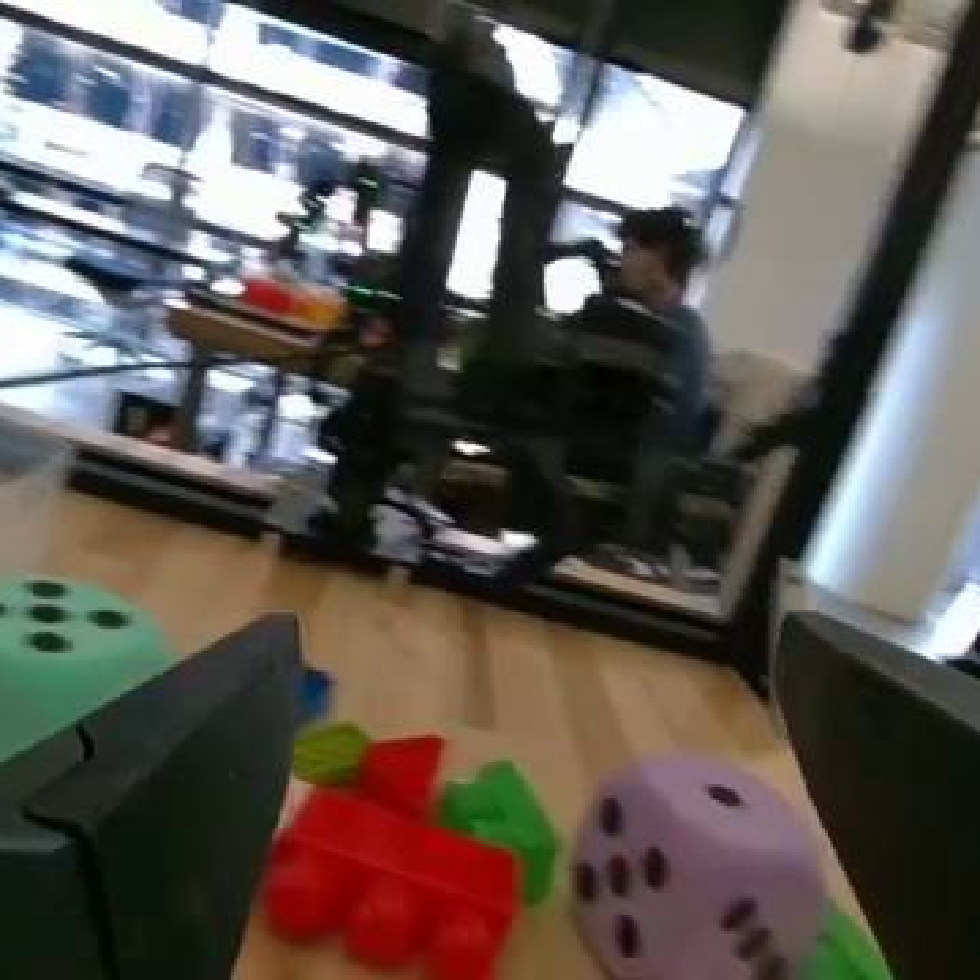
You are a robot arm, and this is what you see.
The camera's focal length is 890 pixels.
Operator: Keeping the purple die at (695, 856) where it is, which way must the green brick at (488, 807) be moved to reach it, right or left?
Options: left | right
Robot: right
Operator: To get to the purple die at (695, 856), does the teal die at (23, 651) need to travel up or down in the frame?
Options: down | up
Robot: down
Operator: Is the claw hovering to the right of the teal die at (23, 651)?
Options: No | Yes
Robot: Yes
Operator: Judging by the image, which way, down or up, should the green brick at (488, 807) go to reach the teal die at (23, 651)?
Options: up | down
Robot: up
